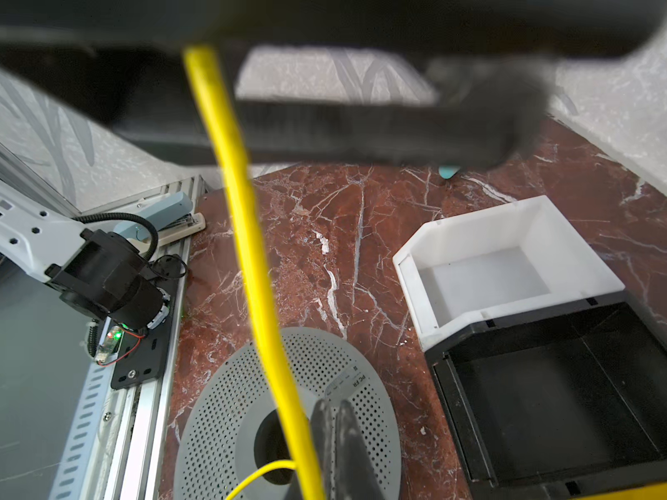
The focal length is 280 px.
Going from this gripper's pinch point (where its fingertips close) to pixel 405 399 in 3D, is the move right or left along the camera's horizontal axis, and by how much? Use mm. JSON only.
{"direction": "right", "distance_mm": 81}

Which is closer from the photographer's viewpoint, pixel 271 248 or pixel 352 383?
pixel 352 383

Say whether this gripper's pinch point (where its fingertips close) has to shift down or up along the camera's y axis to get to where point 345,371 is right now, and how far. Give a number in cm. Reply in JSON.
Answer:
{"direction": "down", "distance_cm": 5.8}

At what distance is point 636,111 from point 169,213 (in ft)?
2.494

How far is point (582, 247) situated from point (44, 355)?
2.384 feet

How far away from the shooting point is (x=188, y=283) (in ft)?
1.506

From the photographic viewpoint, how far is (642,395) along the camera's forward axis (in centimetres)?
25.3

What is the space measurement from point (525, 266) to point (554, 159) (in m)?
0.221

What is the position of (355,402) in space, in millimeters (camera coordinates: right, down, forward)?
(19, 129, 253)

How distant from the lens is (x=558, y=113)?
1.794ft

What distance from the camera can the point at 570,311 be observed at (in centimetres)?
25.2

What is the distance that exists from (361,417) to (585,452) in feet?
0.670

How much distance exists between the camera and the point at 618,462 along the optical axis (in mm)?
241

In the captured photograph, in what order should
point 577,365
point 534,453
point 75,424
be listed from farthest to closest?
point 75,424
point 577,365
point 534,453

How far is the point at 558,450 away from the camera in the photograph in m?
0.257

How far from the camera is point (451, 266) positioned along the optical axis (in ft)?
1.266

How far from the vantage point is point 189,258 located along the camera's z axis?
1.611 ft

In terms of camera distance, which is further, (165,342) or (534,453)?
(165,342)

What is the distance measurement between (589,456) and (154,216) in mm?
623

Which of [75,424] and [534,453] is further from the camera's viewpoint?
[75,424]

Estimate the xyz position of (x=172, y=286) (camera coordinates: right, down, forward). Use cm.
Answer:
(-26.0, 5.5, 45.0)

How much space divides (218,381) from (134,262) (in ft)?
0.600

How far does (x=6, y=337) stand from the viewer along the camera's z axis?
460mm

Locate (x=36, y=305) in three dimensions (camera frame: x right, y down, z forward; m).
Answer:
(-0.528, 0.092, 0.491)

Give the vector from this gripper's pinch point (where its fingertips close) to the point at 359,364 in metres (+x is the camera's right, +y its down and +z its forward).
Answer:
(0.027, 0.052, 0.177)

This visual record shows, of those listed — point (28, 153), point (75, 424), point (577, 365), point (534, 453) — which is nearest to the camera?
point (534, 453)

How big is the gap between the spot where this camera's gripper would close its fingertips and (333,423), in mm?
11
